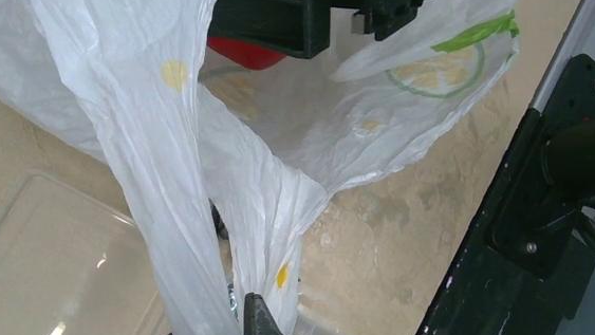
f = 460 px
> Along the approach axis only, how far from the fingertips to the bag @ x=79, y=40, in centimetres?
4.1 centimetres.
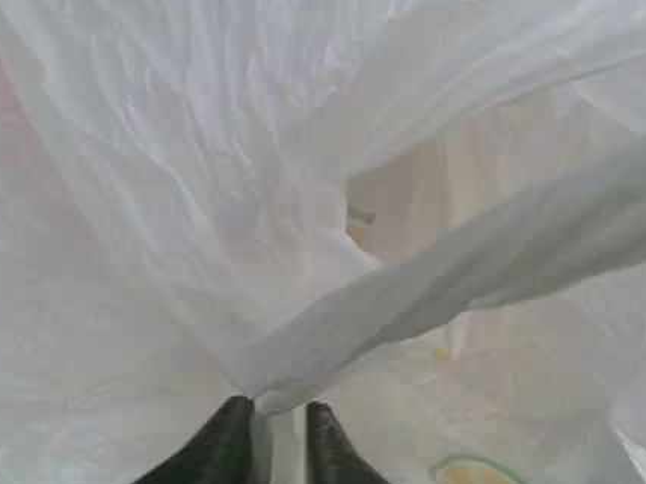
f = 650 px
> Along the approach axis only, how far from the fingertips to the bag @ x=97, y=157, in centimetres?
6.7 centimetres.
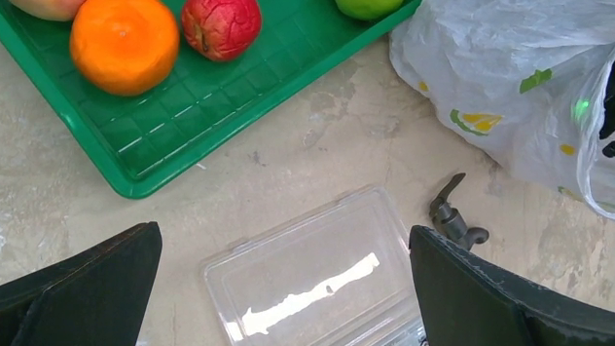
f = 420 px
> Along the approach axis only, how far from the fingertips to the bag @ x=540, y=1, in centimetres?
22.0 centimetres.
